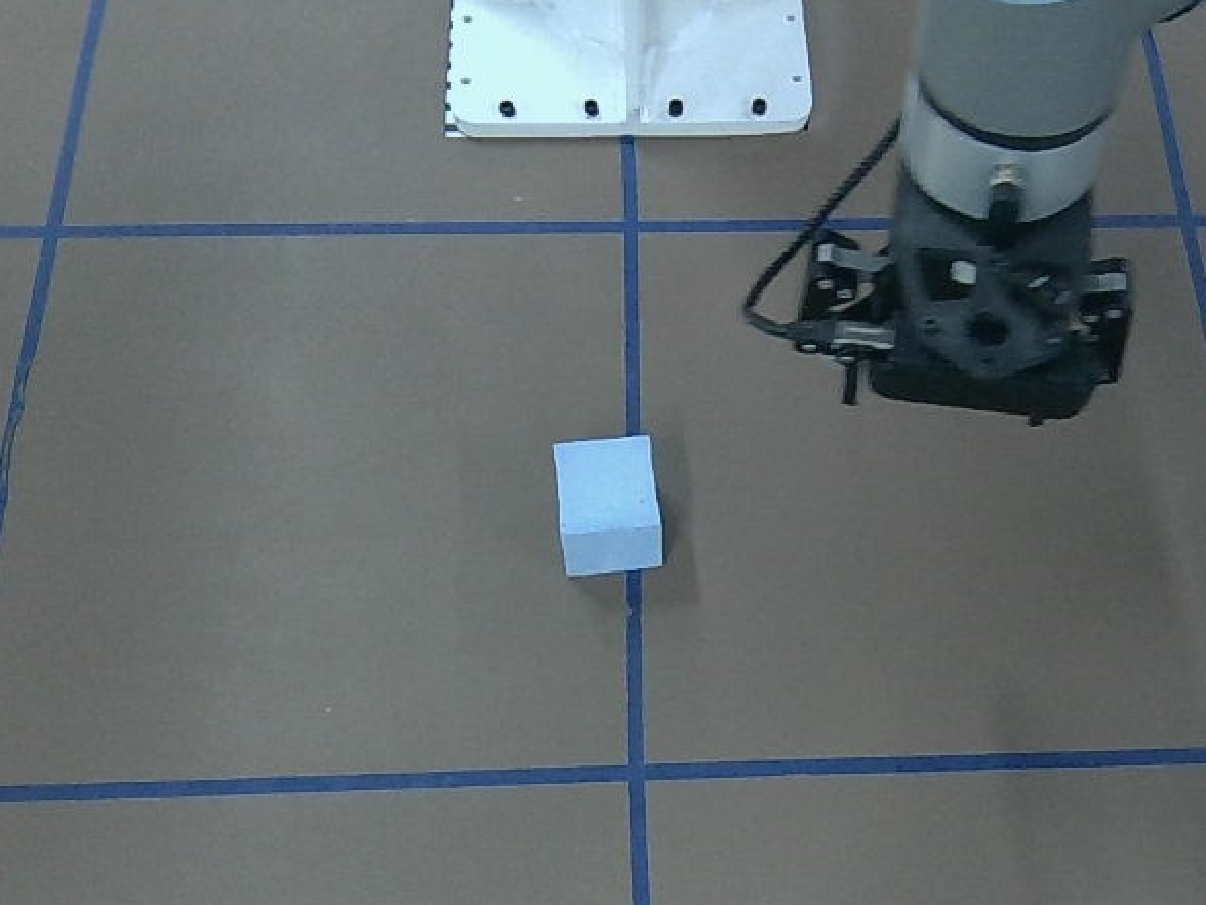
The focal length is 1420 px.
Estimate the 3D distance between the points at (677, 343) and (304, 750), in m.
0.36
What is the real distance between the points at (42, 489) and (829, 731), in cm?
51.4
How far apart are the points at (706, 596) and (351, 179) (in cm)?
40.9
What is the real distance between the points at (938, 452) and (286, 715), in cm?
44.2
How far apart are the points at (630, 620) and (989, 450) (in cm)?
26.4
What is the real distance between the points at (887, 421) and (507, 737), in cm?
32.3
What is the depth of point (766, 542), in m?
0.90
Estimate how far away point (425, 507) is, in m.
0.89
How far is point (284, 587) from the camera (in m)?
0.87
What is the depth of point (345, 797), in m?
0.82
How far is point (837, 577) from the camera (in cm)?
89.0
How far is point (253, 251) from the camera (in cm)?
97.1
